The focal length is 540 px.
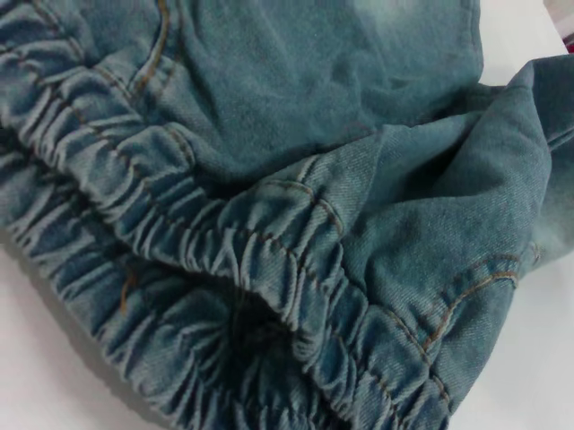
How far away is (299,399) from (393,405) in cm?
3.8

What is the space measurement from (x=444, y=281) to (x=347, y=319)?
5.1 centimetres

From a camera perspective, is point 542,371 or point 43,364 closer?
point 43,364

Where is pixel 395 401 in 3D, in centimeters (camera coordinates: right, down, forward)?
(3.8, 6.2, 18.4)

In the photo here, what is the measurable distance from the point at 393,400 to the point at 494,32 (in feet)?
1.42

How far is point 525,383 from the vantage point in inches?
12.90

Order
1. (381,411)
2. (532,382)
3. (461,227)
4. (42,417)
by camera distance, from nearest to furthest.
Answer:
(42,417) < (381,411) < (461,227) < (532,382)

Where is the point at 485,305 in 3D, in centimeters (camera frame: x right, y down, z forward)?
(8.3, 3.5, 22.2)

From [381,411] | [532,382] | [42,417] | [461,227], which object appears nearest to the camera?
[42,417]

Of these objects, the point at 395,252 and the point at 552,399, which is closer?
the point at 395,252

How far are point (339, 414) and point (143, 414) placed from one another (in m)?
0.06

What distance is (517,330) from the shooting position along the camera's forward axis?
34.6 cm

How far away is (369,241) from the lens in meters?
0.22

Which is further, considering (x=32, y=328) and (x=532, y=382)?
(x=532, y=382)

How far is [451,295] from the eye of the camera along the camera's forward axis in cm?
21.6

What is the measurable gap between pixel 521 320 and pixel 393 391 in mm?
209

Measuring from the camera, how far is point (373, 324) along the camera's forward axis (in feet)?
0.63

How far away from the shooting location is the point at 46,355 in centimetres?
14.6

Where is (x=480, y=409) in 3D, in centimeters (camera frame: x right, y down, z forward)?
(10.3, 9.9, 28.3)

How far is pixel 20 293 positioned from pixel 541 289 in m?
0.36

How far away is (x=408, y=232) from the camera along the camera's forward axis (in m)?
0.22

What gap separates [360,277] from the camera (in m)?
0.20

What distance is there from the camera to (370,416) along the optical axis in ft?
0.58
